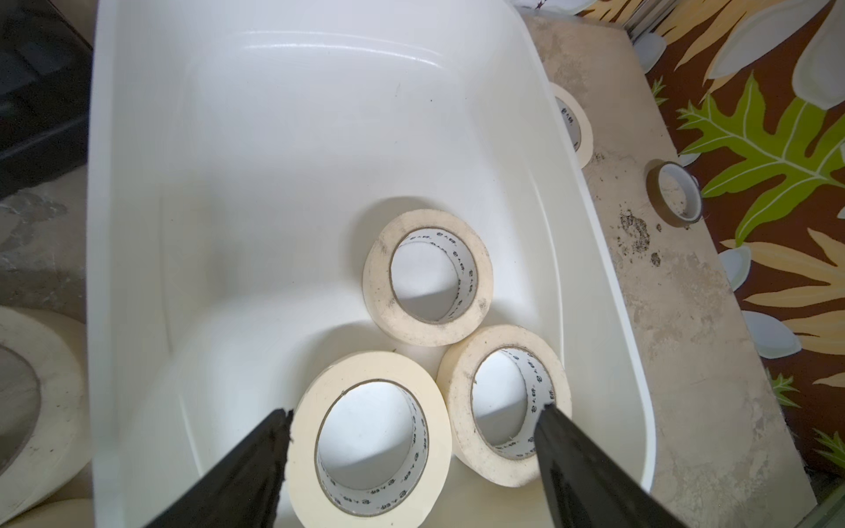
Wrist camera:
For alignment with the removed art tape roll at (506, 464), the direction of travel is right.
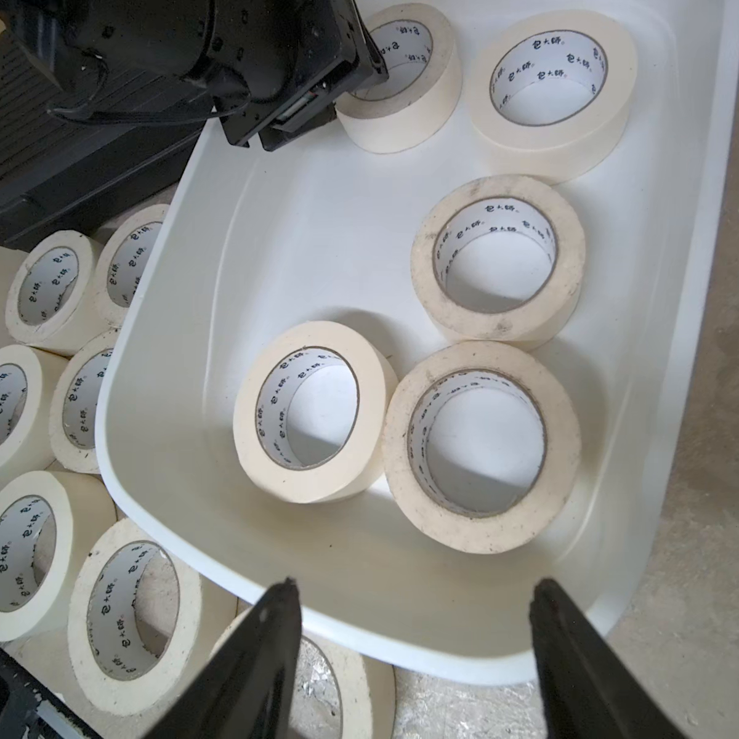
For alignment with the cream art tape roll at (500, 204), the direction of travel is right.
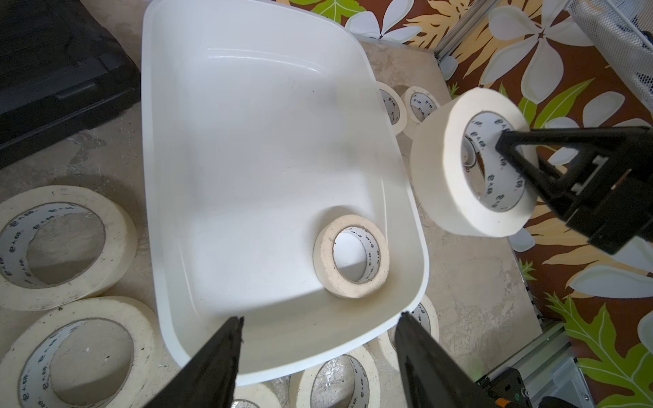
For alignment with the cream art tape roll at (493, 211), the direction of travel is right.
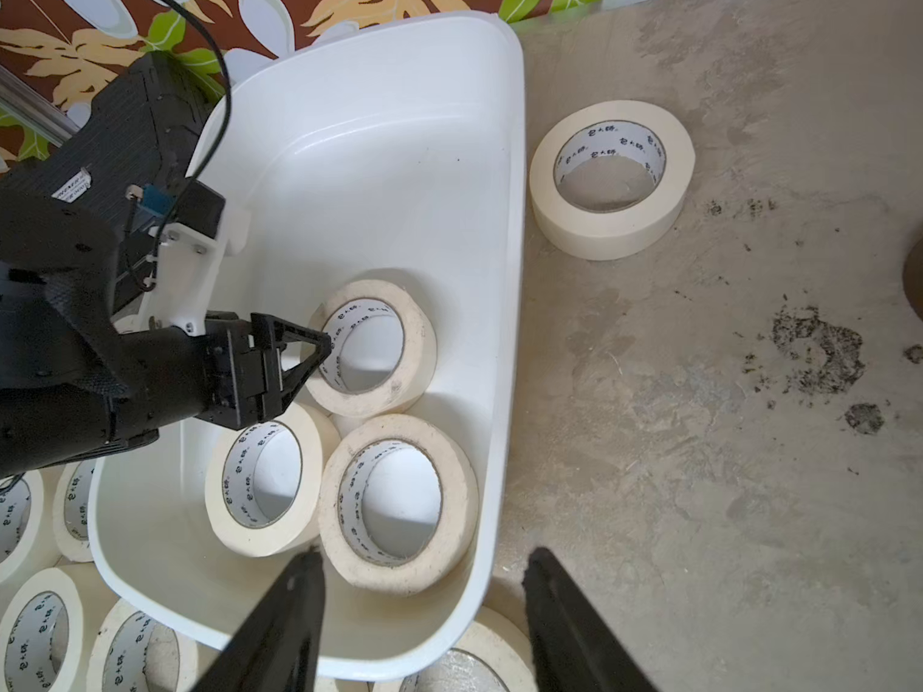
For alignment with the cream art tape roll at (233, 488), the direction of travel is left.
